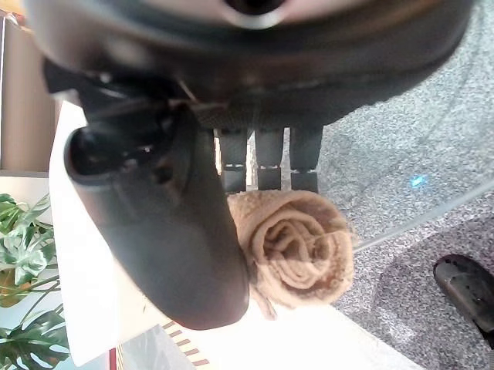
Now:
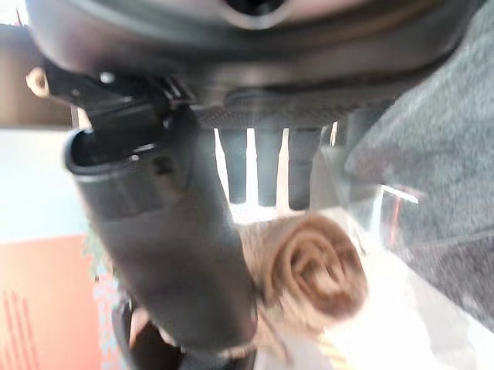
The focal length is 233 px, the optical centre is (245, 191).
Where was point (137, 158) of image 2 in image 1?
moved
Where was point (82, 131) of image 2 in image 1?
on the gripper
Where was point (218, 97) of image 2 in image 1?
moved
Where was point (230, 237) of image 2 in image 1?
moved
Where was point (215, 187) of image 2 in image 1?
moved
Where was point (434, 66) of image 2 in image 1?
on the gripper
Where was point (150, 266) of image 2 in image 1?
on the gripper
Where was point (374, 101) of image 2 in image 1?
on the gripper
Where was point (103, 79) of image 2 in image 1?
on the gripper
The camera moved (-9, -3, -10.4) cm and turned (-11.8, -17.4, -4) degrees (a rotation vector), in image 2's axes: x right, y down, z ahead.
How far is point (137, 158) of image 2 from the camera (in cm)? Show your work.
Same point in image 1: it moved, so can't triangulate
Estimated depth ≈ 6.3 cm
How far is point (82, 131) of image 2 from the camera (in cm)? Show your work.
Same point in image 1: it moves with the camera, so can't triangulate
Estimated depth ≈ 6.9 cm
